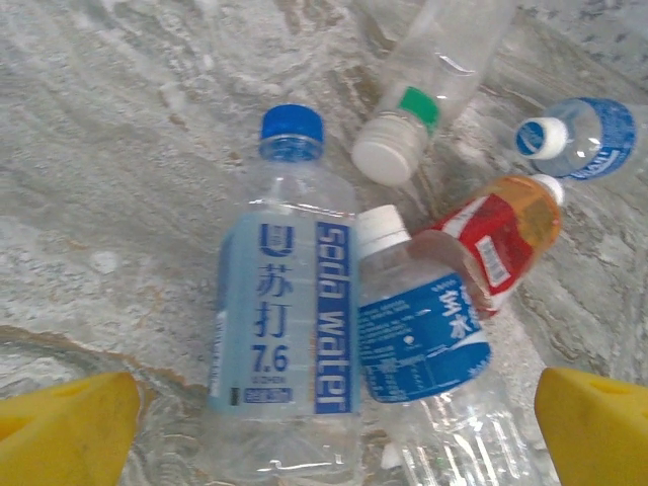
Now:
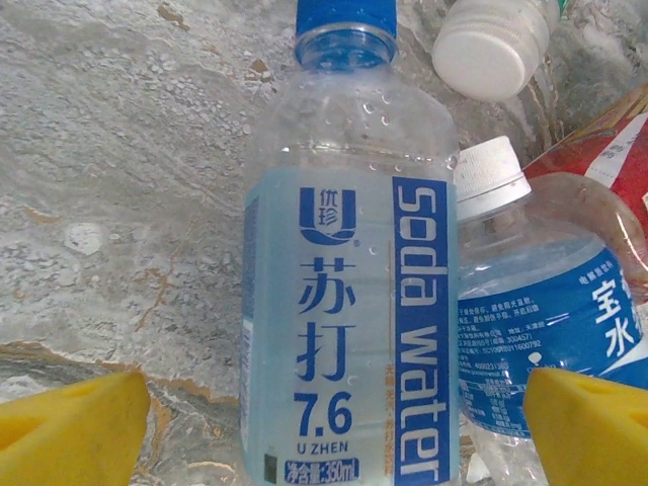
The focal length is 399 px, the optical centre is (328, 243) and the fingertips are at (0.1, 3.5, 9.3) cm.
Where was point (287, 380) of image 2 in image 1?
[247, 336]
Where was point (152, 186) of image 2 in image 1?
[154, 230]
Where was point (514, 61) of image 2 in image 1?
[401, 161]
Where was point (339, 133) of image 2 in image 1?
[284, 195]
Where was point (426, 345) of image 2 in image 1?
[336, 323]
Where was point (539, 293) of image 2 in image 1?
[408, 297]
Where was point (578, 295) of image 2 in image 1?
[431, 298]
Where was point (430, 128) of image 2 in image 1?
[341, 196]
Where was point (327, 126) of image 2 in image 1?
[277, 190]
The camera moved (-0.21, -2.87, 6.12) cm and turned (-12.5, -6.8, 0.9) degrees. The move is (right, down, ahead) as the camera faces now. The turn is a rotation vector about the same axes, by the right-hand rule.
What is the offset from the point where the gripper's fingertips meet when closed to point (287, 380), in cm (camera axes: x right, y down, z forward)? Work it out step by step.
In image 1: (247, 336)
Lens distortion: small
Without the rotation = (247, 336) rotated by (12.5, 6.8, -0.9) degrees = (298, 247)
Shift in y = 247 − 380 = -133 px
Pixels from centre = 247 − 243 = 4 px
Depth = (focal length × move down − pixels from centre × move ahead) ÷ shift = (399 × (-2.87) − 4 × 6.12) ÷ (-133) = (-1145.13 − 24.48) ÷ (-133) = -1169.61 ÷ (-133) = 8.8 cm
Right of the camera = (x − centre x) × depth ÷ focal length = (287 − 328) × 8.8 ÷ 399 = -0.9 cm
Down from the camera = (y − centre y) × depth ÷ focal length = (380 − 243) × 8.8 ÷ 399 = 3.0 cm
Offset = (right, down, depth) − fingertips = (-0.9, 3.0, 8.8) − (0.1, 3.5, 9.3) = (-1.0, -0.5, -0.5) cm
Would closing now pinch that exact spot? yes
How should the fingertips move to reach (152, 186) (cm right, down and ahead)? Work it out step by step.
In image 1: (154, 230)
Lens distortion: small
Without the rotation = (154, 230) rotated by (12.5, 6.8, -0.9) degrees = (203, 146)
Shift in x = 203 − 152 = 51 px
Pixels from centre = 203 − 328 = -125 px
Depth = (focal length × move right − pixels from centre × move ahead) ÷ shift = (399 × (-0.21) − (-125) × 6.12) ÷ 51 = (-83.79 − (-765)) ÷ 51 = 681.21 ÷ 51 = 13.4 cm
Right of the camera = (x − centre x) × depth ÷ focal length = (152 − 328) × 13.4 ÷ 399 = -5.9 cm
Down from the camera = (y − centre y) × depth ÷ focal length = (186 − 243) × 13.4 ÷ 399 = -1.9 cm
Offset = (right, down, depth) − fingertips = (-5.9, -1.9, 13.4) − (0.1, 3.5, 9.3) = (-6.0, -5.4, 4.1) cm
Would closing now pinch that exact spot? no
